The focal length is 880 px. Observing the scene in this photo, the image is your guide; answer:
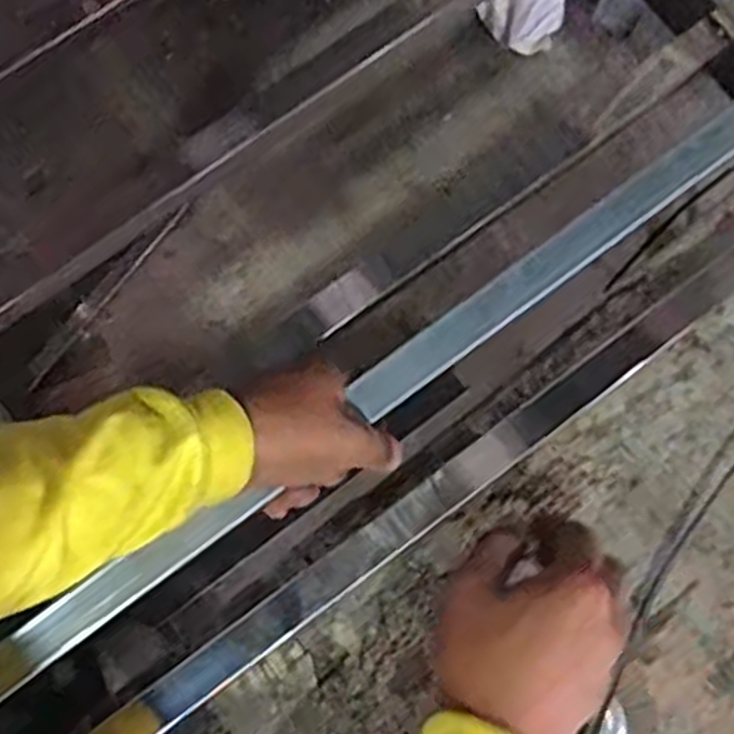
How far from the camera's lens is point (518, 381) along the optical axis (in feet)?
1.917

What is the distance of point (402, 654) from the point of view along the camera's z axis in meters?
0.529

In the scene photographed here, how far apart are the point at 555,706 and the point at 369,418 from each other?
0.177 m

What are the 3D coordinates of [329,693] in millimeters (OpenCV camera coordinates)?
(-23, 202, 520)

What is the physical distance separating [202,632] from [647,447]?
12.00 inches

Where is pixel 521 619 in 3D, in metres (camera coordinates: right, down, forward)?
(0.070, 0.117, 0.396)

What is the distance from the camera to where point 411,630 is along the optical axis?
0.532m

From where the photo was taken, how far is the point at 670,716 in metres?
0.534

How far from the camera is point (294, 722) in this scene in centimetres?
51.5

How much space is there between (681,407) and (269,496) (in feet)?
0.935

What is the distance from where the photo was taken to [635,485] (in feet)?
1.854

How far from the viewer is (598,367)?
53.4cm

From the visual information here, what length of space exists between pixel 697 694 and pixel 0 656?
0.413 meters

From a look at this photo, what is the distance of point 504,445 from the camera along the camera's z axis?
52.8 centimetres

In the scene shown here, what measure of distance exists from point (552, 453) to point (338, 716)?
0.214m

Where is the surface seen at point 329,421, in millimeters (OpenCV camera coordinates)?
(-20, 31, 452)

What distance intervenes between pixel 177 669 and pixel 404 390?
0.671ft

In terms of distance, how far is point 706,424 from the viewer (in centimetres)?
58.0
